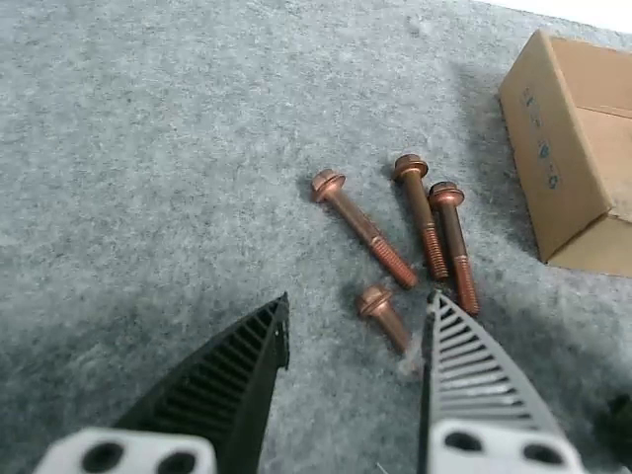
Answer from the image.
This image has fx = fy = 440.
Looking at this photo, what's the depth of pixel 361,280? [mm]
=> approximately 222 millimetres
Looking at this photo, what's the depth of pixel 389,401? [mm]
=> approximately 191 millimetres
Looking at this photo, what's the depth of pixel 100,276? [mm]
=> approximately 197 millimetres
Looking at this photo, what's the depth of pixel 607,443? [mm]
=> approximately 198 millimetres
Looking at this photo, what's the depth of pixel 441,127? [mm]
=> approximately 310 millimetres
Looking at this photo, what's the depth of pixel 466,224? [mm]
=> approximately 258 millimetres
